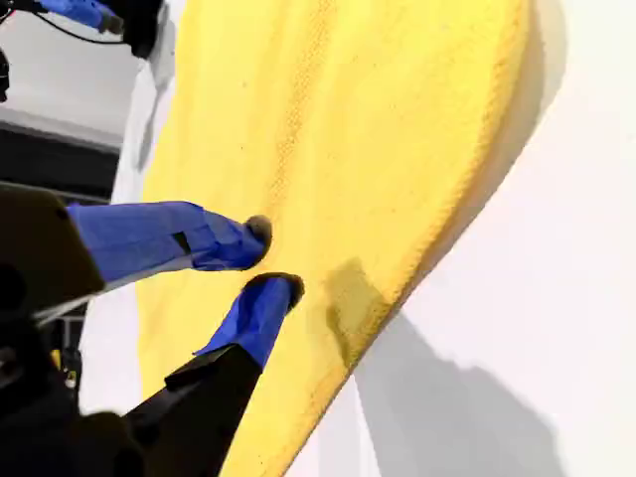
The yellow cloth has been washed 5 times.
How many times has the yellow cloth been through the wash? It has been washed 5 times.
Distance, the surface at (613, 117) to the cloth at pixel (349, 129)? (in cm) roughly 8.5 centimetres
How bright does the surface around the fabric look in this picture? It looks very bright, nearly washed out to plain white.
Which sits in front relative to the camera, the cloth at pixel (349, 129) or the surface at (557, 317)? the surface at (557, 317)
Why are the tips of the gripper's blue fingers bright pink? They aren't pink; they're dark.
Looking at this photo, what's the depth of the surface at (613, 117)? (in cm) roughly 9.6 centimetres
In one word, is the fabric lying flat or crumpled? Flat
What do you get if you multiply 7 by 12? Multiplying 7 by 12 gives 84.
